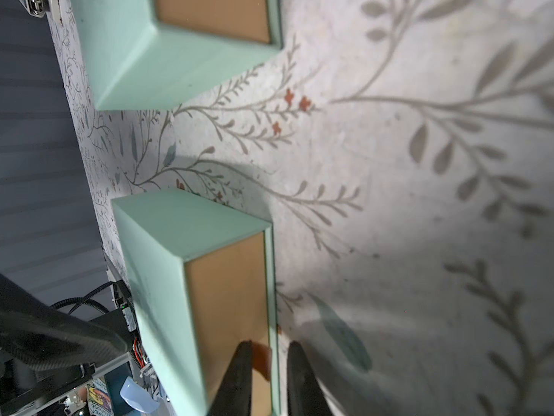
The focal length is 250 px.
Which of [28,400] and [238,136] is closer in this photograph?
[238,136]

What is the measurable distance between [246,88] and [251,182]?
0.031 meters

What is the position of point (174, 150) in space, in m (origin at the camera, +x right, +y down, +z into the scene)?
(-0.060, -0.031, 0.149)

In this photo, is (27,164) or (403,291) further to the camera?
(27,164)

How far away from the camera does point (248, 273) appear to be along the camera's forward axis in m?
0.091

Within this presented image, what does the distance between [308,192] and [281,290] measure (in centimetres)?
4.1

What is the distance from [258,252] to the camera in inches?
3.63

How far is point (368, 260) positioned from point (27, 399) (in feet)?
1.346

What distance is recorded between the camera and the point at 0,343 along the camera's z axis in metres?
0.117

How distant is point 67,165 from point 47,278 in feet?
0.779

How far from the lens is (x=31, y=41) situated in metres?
0.490

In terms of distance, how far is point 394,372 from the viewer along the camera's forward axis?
69 mm

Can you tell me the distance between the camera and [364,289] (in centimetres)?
7.0

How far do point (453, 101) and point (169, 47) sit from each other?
6.1cm

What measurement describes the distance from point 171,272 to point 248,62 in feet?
0.215

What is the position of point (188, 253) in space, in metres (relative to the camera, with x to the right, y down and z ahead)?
(-0.027, 0.013, 0.077)

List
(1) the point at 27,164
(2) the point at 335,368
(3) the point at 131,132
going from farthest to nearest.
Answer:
(1) the point at 27,164, (3) the point at 131,132, (2) the point at 335,368

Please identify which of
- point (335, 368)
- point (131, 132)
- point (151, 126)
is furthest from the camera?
point (131, 132)

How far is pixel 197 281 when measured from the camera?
0.256ft

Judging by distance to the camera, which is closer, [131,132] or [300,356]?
[300,356]

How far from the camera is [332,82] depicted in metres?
0.065

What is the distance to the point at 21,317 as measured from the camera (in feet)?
0.323

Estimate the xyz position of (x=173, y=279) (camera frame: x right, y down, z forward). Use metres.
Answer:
(-0.034, 0.021, 0.081)
